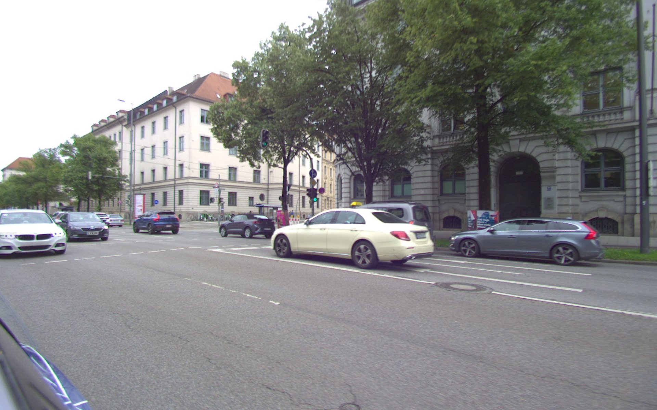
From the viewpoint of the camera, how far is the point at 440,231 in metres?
7.64

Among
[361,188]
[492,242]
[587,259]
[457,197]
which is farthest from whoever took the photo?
[361,188]

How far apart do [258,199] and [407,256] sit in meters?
54.9

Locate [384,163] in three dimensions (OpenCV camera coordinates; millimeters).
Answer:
(4047, -2618, 22468)

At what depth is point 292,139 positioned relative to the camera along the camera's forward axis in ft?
75.1

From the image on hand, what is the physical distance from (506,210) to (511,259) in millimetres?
13334

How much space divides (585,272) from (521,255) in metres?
2.66

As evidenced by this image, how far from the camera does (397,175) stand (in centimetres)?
2229

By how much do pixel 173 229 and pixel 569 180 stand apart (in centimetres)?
2472

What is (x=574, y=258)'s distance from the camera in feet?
33.0

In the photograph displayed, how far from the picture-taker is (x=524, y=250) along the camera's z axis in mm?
10849

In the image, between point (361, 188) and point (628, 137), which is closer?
point (628, 137)

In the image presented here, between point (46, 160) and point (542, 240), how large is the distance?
9393 cm

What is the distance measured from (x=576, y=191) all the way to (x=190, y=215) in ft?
152

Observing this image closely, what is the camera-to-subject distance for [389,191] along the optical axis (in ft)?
93.2

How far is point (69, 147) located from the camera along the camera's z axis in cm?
5230

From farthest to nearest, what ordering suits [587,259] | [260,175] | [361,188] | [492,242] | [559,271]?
[260,175]
[361,188]
[492,242]
[587,259]
[559,271]

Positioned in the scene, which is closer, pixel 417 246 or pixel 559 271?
pixel 417 246

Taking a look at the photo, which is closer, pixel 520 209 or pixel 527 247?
pixel 527 247

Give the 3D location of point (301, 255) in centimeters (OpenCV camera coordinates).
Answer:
(-61, 139, 951)

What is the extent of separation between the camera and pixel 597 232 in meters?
9.75

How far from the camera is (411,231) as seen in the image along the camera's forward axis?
7.37 m

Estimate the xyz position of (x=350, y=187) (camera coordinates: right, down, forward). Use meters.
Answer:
(2.50, -1.49, 31.25)
